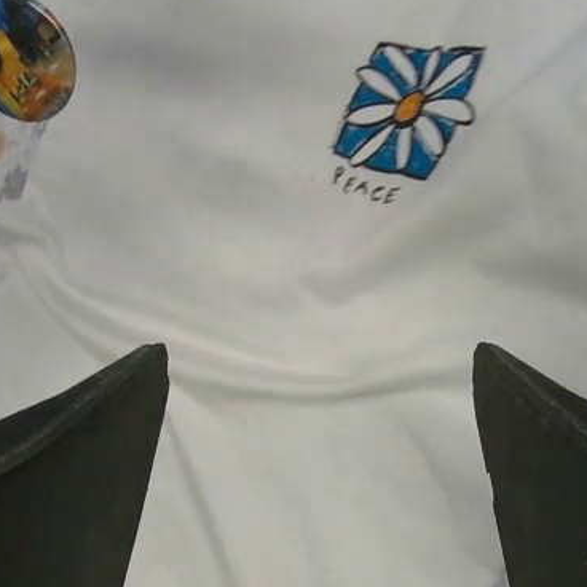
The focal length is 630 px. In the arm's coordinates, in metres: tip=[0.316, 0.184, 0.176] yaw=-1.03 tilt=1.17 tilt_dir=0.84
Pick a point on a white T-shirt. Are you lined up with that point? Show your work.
White T-shirt: at (292, 256)
Where the gripper would land if lowered vertically: (527, 381)
Gap right in the image ~ -0.129 m
Gap up in the image ~ 0.074 m
Image right, in the arm's axes = (cos(yaw), sin(yaw)) = (cos(-1.03), sin(-1.03)) = (0.515, -0.857)
Image up, in the arm's axes = (-sin(yaw), cos(yaw)) = (0.857, 0.515)
Move = gap right * image right + gap up * image up = -0.129 * (0.515, -0.857) + 0.074 * (0.857, 0.515) = (-0.003, 0.149) m
New position = tip + move = (0.316, 0.184) + (-0.003, 0.149) = (0.313, 0.333) m
Length of the move = sqrt((-0.003)**2 + 0.149**2) = 0.149 m
Lined up (within 0.02 m)? 0.149 >= 0.02, so no
